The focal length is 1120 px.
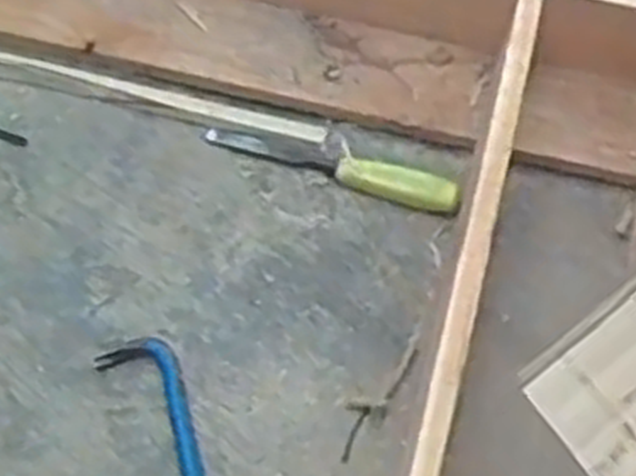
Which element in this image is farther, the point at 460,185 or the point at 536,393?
the point at 460,185

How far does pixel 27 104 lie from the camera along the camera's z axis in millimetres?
989

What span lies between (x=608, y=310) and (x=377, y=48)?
555 mm

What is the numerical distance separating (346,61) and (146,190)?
21.9 centimetres

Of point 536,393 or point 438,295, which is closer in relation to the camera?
point 536,393

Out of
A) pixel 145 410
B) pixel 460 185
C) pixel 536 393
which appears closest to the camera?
pixel 536 393

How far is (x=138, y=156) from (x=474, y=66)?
31.4cm

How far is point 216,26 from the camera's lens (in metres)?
1.032

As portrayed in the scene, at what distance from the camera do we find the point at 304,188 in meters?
0.978

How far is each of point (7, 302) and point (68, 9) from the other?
0.953 ft

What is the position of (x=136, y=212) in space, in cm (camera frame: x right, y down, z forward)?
(-15.7, -2.2, 95.9)

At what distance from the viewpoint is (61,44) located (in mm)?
1009

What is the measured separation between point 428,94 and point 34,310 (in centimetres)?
39.9

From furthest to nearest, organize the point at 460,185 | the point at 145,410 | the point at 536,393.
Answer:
the point at 460,185 → the point at 145,410 → the point at 536,393

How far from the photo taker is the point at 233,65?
39.75 inches

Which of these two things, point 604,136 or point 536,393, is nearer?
point 536,393

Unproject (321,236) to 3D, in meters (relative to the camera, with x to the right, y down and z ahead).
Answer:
(0.003, -0.001, 0.960)

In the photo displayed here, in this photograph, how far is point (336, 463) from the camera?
87.9 centimetres

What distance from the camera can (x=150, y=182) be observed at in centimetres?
97.4

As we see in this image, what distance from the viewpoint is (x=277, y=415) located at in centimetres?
88.9

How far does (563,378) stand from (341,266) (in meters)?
0.429

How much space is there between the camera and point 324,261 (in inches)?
37.36

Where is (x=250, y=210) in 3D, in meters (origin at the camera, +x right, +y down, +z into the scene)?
(-0.059, -0.024, 0.968)
